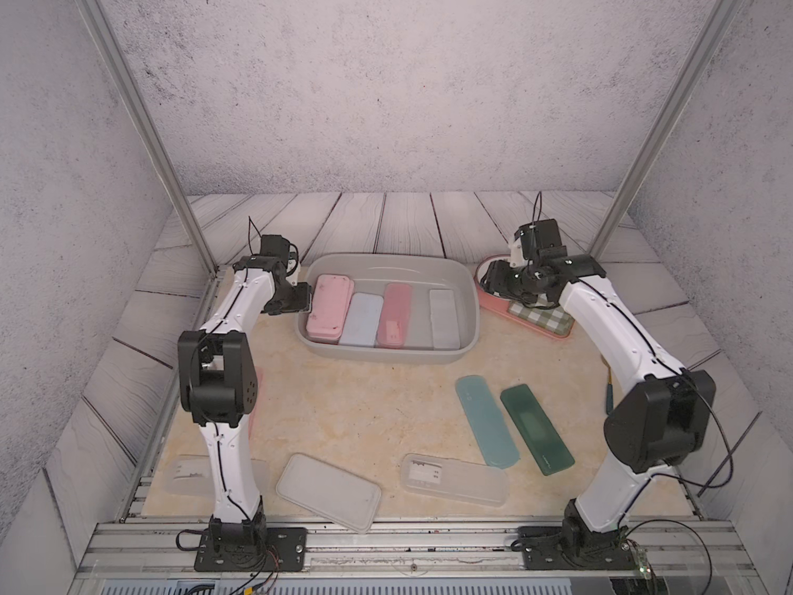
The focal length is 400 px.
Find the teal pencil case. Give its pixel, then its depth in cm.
(493, 434), 89.4 cm
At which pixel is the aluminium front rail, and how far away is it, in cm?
(454, 556), 74.1 cm
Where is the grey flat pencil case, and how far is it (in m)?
(352, 500), 0.782 m
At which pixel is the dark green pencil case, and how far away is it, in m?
(552, 456), 0.839 m
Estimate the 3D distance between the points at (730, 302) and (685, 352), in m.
0.155
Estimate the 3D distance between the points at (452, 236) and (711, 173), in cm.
59.7
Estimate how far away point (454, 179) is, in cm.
105.1
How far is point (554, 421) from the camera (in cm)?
90.5
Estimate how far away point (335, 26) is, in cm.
79.0
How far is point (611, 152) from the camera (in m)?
0.987
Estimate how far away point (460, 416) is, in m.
0.925
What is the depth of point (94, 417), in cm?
75.6
